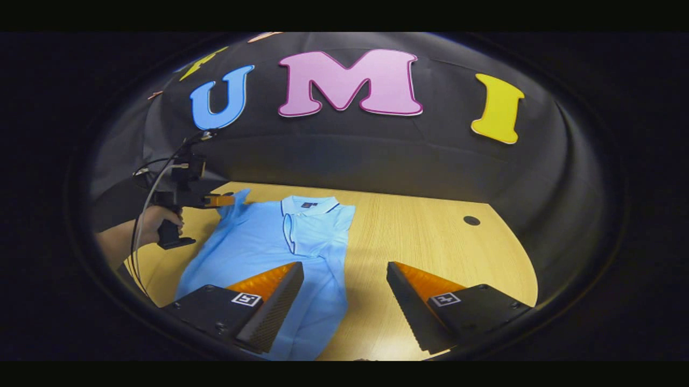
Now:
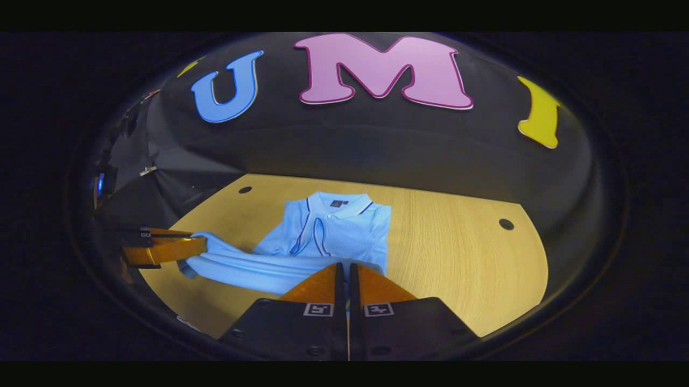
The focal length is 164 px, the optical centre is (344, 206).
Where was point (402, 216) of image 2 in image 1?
[365, 214]
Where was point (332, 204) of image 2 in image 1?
[303, 205]
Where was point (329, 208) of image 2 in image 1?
[299, 208]
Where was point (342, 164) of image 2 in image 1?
[312, 171]
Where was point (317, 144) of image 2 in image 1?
[291, 153]
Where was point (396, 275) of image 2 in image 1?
[355, 263]
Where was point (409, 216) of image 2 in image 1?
[371, 214]
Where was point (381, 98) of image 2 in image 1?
[343, 110]
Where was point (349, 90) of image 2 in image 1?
[317, 104]
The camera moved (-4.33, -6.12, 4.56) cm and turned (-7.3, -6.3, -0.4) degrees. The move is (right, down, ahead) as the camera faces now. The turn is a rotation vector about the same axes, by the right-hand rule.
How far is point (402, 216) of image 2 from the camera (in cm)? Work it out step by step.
In image 1: (365, 214)
Lens distortion: small
Without the rotation = (365, 214) rotated by (7.3, 6.3, 0.4) degrees = (384, 193)
Disparity in y = 193 - 216 = -23 px
Pixels from centre = 193 - 206 = -13 px
Depth = (focal length × move down - pixels from centre × move ahead) / disparity = (164 × (-6.12) - (-13) × 4.56) / (-23) = (-1003.68 - (-59.28)) / (-23) = -944.4 / (-23) = 41.1 cm
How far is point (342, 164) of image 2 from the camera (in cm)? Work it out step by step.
In image 1: (312, 171)
Lens distortion: too large to triangulate
Estimated depth ≈ 49.0 cm
